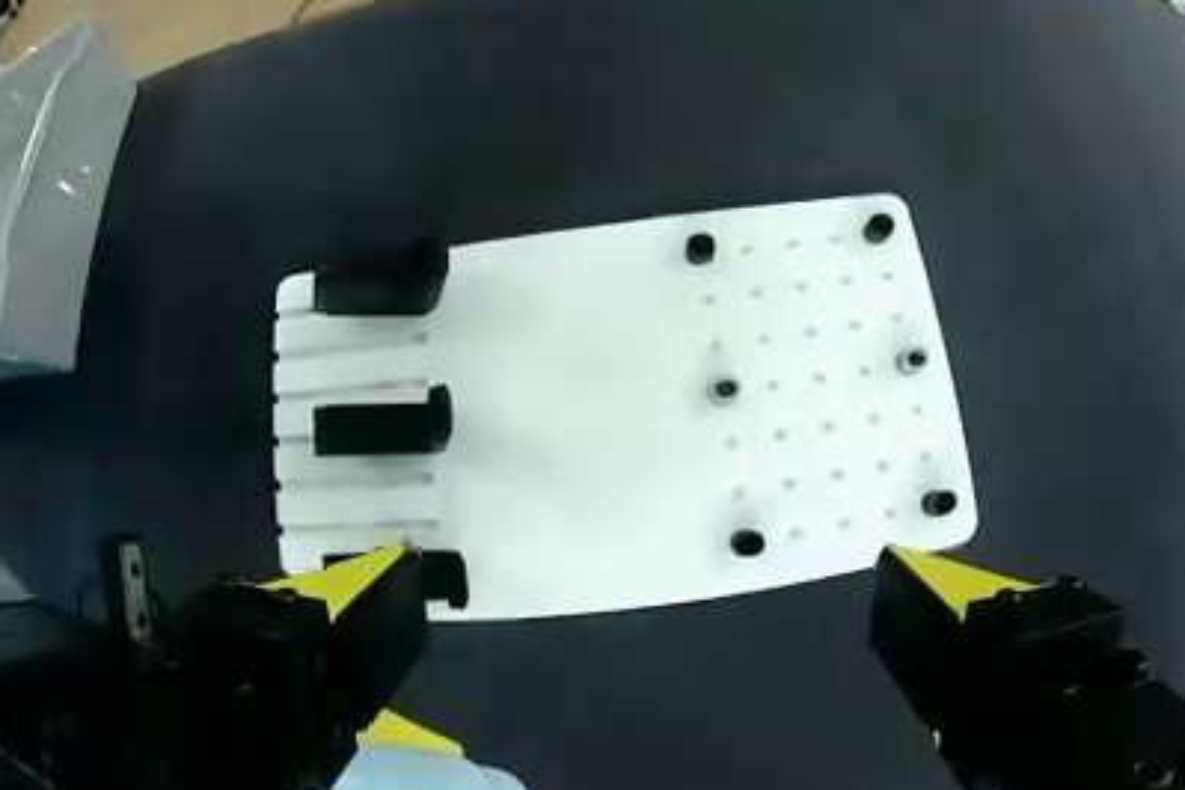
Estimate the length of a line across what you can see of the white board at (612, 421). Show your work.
Physical span ≈ 15.7 cm
Endpoints: (585, 229), (639, 608)
Span in pixels = √((639 − 585)² + (608 − 229)²) = 383 px
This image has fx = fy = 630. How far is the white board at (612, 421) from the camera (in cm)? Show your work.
Distance = focal length × physical span / span in pixels = 630 × 15.7 / 383 = 25.8 cm
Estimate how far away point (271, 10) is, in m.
1.300
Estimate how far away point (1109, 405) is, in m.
0.249
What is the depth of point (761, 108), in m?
0.290
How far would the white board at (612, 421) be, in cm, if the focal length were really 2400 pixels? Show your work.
Distance = focal length × physical span / span in pixels = 2400 × 15.7 / 383 = 98.4 cm
